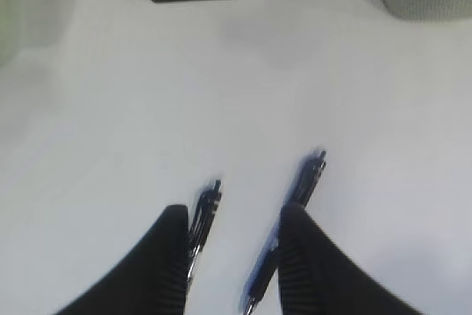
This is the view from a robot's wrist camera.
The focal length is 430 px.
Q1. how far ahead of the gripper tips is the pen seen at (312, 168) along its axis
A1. Around 21.7 cm

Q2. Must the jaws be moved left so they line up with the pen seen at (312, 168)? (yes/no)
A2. No

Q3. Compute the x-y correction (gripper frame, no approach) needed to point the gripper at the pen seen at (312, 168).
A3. Right: 6.7 cm and down: 9.1 cm

